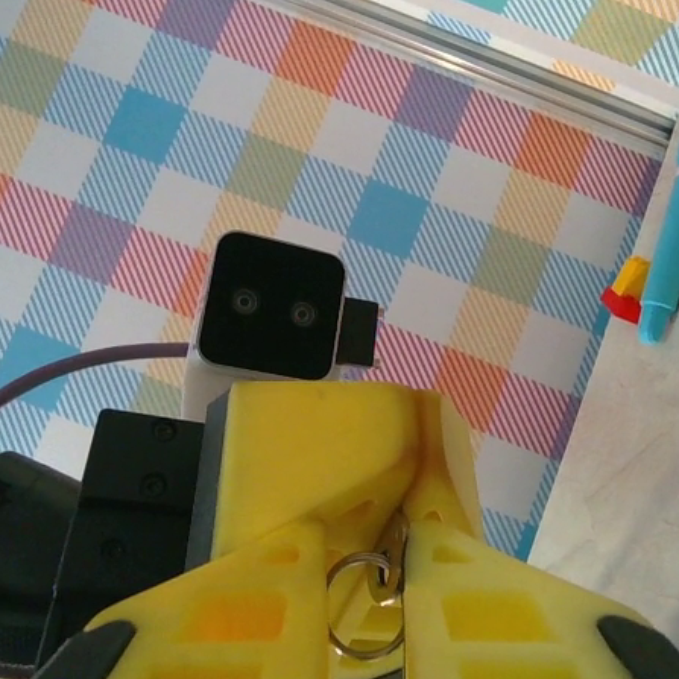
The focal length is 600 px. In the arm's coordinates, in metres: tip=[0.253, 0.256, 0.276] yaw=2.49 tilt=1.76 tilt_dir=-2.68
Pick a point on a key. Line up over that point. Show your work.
Key: pixel (363, 581)
Going straight down, the gripper lands at: (363, 555)
Error right in the image ≈ -0.005 m
Error up in the image ≈ 0.001 m
Image right, in the arm's axes = (cos(yaw), sin(yaw)) = (cos(2.49), sin(2.49)) = (-0.795, 0.606)
Image up, in the arm's axes = (-sin(yaw), cos(yaw)) = (-0.606, -0.795)
Move = error right × image right + error up × image up = -0.005 × (-0.795, 0.606) + 0.001 × (-0.606, -0.795) = (0.003, -0.004) m
Goal = tip + move = (0.253, 0.256) + (0.003, -0.004) = (0.256, 0.252) m
Distance to move = √(0.003² + (-0.004)²) = 0.005 m
Lined up before moving (within 0.02 m)? 0.005 < 0.02, so yes
